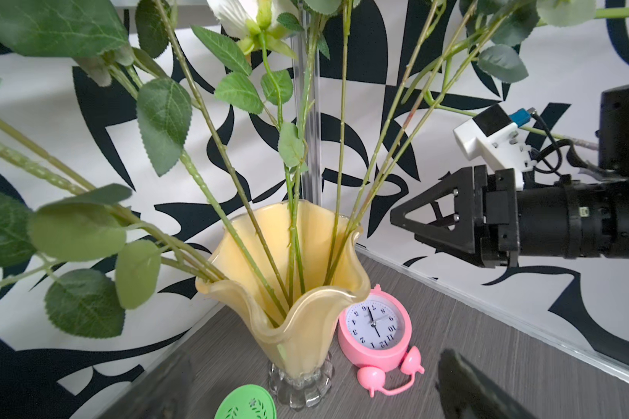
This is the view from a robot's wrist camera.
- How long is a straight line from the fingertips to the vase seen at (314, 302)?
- 95 millimetres
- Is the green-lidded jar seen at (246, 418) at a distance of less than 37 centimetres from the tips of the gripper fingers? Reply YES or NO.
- YES
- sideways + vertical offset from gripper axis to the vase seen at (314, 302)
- 4 millimetres right and 49 millimetres down
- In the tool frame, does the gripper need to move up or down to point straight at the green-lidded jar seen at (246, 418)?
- down
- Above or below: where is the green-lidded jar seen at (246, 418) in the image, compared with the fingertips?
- below
